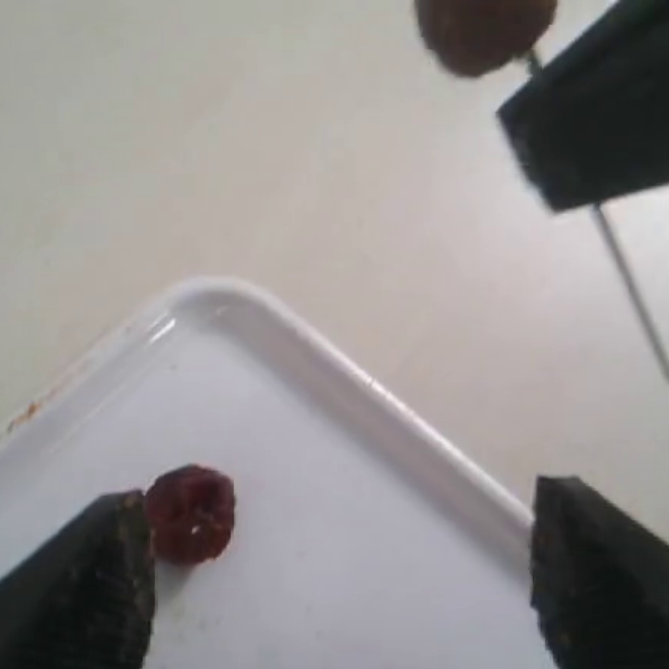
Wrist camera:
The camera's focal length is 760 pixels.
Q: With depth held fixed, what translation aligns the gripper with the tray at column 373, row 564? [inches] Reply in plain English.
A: To line the gripper up with the tray, it should move 0.5 in right and 3.4 in down.
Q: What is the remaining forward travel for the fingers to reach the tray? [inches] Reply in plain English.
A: The axial distance from the jaws to the tray is 4.2 in.
